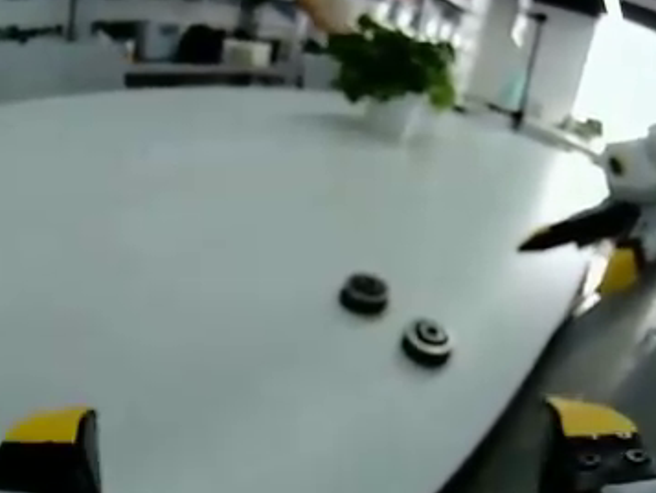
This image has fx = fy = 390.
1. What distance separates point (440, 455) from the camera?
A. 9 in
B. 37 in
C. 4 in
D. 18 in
A
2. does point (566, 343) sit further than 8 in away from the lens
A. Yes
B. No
A
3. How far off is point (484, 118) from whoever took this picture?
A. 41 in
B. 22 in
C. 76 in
C
